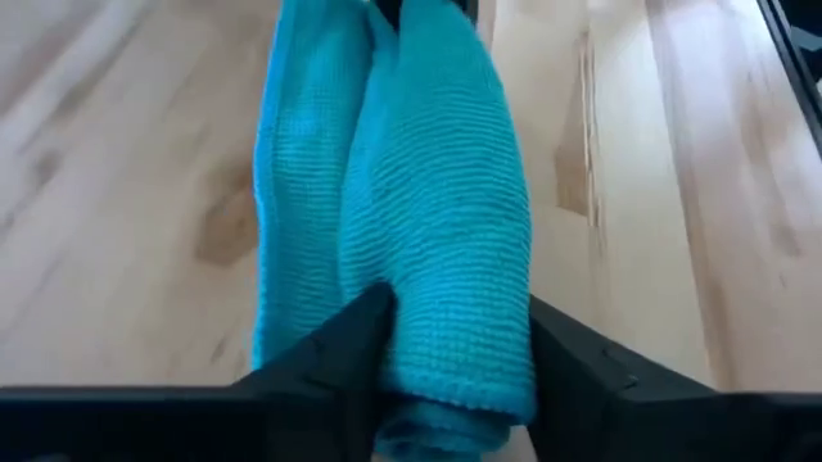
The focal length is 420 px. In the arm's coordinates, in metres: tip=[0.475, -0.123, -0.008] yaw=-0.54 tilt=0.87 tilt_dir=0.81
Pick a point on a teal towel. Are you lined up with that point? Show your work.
Teal towel: at (389, 179)
Where the gripper would land, going straight down: (453, 306)
Offset right in the image: about -0.021 m
Offset up in the image: about 0.026 m
Image right, in the arm's axes = (cos(yaw), sin(yaw)) = (cos(-0.54), sin(-0.54)) = (0.858, -0.514)
Image up, in the arm's axes = (-sin(yaw), cos(yaw)) = (0.514, 0.858)
Move = offset right * image right + offset up * image up = -0.021 * (0.858, -0.514) + 0.026 * (0.514, 0.858) = (-0.005, 0.033) m
New position = tip + move = (0.475, -0.123) + (-0.005, 0.033) = (0.470, -0.090) m
Distance to move = sqrt((-0.005)^2 + 0.033^2) = 0.033 m
Lined up (within 0.02 m)? 0.033 >= 0.02, so no
